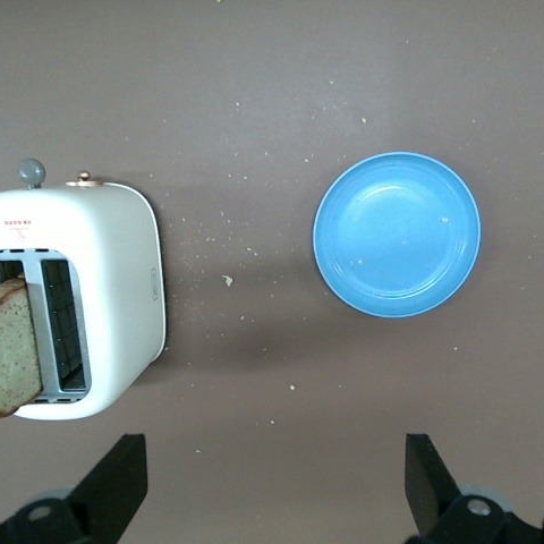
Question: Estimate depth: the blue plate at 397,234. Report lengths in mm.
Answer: 539 millimetres.

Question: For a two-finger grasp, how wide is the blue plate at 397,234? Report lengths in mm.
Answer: 199 millimetres.

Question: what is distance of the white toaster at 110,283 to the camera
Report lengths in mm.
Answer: 406 millimetres.

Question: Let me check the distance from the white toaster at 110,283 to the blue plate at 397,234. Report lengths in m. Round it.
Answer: 0.33 metres.

